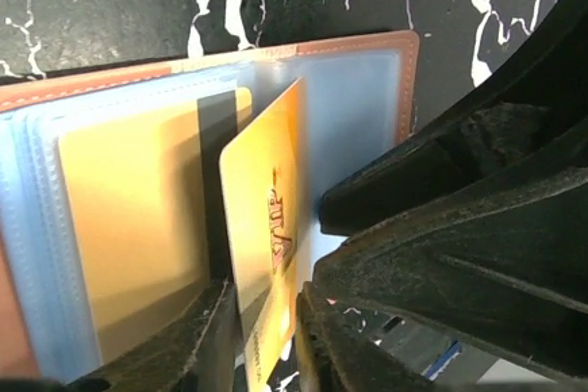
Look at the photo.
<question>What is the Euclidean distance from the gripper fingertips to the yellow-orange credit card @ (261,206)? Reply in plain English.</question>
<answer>About 24mm.</answer>
